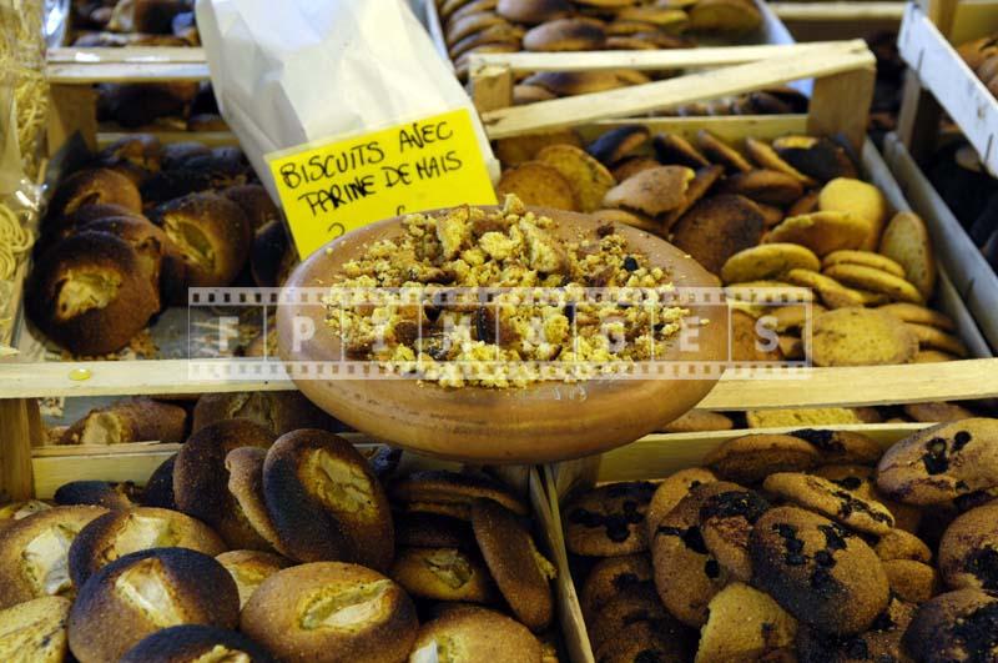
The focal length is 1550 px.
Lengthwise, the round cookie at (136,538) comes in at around 6.9 cm.
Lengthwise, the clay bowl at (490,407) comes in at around 19.9 cm.
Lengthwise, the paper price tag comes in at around 13.2 cm.
